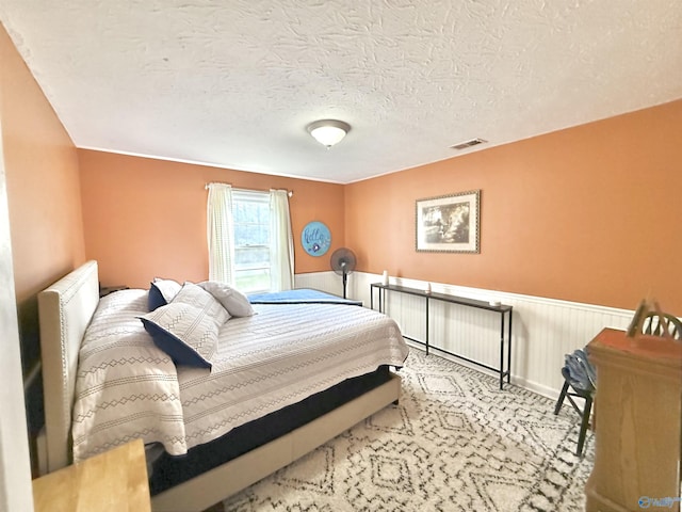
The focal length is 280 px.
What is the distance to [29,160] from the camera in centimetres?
142

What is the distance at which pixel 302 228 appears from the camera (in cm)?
429

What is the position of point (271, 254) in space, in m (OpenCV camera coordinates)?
(-0.98, -0.02, 3.99)

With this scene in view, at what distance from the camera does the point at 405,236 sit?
378cm

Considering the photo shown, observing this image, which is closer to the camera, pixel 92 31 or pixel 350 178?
pixel 92 31

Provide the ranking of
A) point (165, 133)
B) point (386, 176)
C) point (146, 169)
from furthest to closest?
1. point (386, 176)
2. point (146, 169)
3. point (165, 133)

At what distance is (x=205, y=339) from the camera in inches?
62.3

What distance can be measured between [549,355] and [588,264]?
86cm

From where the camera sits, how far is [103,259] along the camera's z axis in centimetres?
285

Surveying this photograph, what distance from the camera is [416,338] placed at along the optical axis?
371cm

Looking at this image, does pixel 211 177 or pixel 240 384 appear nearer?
pixel 240 384

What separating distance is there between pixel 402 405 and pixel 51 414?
86.0 inches

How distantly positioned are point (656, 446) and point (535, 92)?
6.60 ft

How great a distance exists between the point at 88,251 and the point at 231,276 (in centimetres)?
138

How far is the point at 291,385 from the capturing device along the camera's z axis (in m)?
1.70

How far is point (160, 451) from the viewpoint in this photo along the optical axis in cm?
131

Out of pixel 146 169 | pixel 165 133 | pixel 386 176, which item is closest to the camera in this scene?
pixel 165 133

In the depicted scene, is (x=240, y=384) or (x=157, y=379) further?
(x=240, y=384)

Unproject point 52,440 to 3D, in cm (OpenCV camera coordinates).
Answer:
(-112, 72, 110)

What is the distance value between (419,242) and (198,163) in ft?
9.32

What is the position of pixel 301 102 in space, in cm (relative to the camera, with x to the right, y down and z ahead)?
(-27, -101, 188)

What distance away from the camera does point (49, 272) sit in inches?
62.7

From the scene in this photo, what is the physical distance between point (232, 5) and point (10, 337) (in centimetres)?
128
